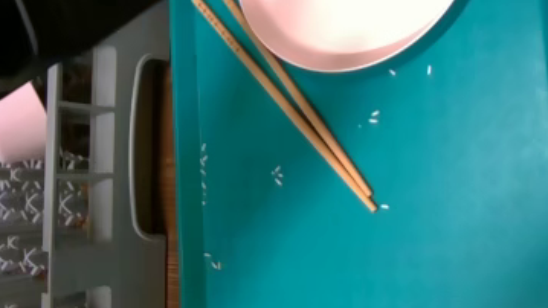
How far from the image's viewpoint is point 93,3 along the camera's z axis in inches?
6.30

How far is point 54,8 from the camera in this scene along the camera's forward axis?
15.4 centimetres

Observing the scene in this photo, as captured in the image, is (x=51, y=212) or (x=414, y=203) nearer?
(x=414, y=203)

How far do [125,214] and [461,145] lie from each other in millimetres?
268

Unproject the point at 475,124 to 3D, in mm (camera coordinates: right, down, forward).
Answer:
(127, -19, 299)

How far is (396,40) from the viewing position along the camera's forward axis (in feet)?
1.077

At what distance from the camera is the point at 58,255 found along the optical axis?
1.223 feet

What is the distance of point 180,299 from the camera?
16.29 inches

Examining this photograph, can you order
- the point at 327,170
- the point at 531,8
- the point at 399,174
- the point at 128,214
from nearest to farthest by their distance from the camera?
the point at 531,8, the point at 399,174, the point at 327,170, the point at 128,214

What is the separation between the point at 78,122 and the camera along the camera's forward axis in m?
0.397

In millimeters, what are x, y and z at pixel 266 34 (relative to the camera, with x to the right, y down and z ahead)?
(-5, -89, 374)

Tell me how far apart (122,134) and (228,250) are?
12.6 centimetres

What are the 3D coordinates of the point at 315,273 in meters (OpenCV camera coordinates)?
(0.031, 0.087, 0.358)

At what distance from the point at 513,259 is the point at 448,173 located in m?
0.066

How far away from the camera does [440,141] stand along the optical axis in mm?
311

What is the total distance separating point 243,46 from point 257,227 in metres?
0.145

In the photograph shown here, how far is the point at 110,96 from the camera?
0.409m

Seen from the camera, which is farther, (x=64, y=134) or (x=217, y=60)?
(x=217, y=60)

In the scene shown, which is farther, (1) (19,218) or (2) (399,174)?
(1) (19,218)

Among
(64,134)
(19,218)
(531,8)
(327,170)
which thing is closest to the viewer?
(531,8)

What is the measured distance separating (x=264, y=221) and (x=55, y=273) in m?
0.152

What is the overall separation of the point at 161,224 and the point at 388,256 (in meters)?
0.213

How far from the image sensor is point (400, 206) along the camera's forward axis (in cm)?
32.4
